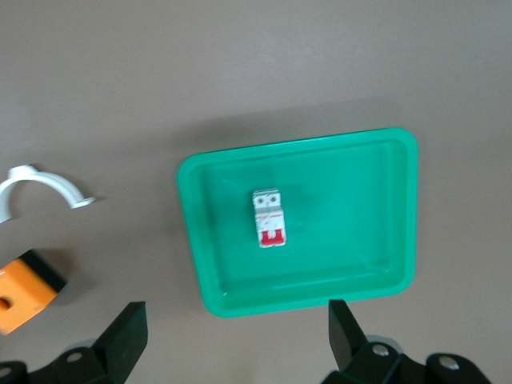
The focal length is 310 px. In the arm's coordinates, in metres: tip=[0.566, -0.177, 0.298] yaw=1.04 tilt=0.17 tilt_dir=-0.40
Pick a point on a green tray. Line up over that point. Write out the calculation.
Green tray: at (209, 304)
Spot straight below the gripper: (243, 177)
Offset right in the image ~ -0.058 m
Offset up in the image ~ -0.195 m
Image right, in the arm's axes = (cos(yaw), sin(yaw)) = (cos(1.04), sin(1.04)) = (0.506, 0.862)
Image up, in the arm's axes = (-sin(yaw), cos(yaw)) = (-0.862, 0.506)
Move = offset right * image right + offset up * image up = -0.058 * (0.506, 0.862) + (-0.195) * (-0.862, 0.506) = (0.139, -0.149) m
Goal = tip + move = (0.566, -0.177) + (0.139, -0.149) = (0.705, -0.326) m
Distance to move = sqrt(0.139**2 + (-0.149)**2) = 0.204 m
Lined up to begin with (within 0.02 m)? 0.204 >= 0.02, so no
